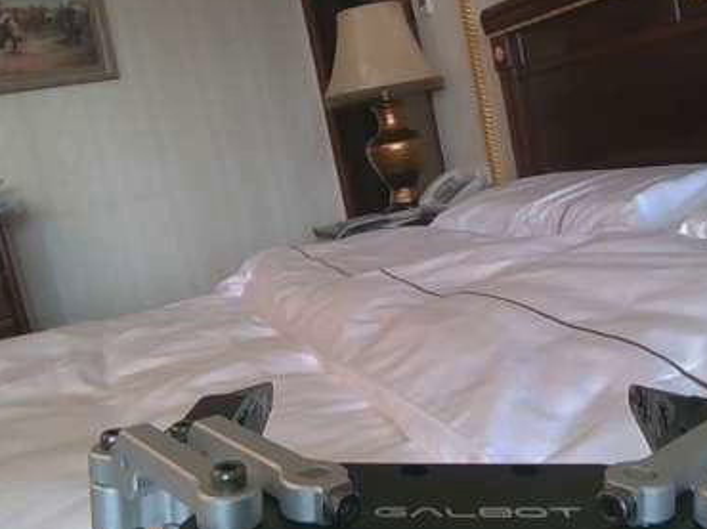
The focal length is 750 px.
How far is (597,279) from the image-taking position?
2.662 ft

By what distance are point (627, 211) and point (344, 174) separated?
8.682 ft

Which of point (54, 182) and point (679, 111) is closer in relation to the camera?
point (679, 111)

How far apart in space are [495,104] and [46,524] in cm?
202.1

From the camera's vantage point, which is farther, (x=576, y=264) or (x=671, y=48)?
(x=671, y=48)

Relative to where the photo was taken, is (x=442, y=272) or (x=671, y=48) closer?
(x=442, y=272)

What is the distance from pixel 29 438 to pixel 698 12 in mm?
1478

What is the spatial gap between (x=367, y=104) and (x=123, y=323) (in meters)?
1.416

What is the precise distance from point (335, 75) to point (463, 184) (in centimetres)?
63.8

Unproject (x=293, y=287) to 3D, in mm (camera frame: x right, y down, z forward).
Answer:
(-103, 39, 1327)

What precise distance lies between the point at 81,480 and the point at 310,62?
339.1cm

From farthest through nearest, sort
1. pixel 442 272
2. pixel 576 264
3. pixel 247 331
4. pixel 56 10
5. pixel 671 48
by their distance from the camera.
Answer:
pixel 56 10, pixel 671 48, pixel 247 331, pixel 442 272, pixel 576 264

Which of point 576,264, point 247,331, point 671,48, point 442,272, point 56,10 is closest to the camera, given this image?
point 576,264

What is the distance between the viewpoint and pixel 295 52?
388.2 centimetres

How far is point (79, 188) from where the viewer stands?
11.697 feet

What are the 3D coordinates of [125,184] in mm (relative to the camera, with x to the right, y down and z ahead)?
(-1079, -385, 3638)

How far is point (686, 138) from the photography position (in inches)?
65.30

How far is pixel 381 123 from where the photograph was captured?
8.818 ft

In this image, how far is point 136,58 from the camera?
11.830ft

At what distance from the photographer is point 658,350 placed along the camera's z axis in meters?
0.614

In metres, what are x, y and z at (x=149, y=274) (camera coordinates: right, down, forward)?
(-0.975, 0.043, 3.709)

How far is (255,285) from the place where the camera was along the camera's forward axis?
163.5 cm

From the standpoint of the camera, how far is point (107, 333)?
157.1 centimetres
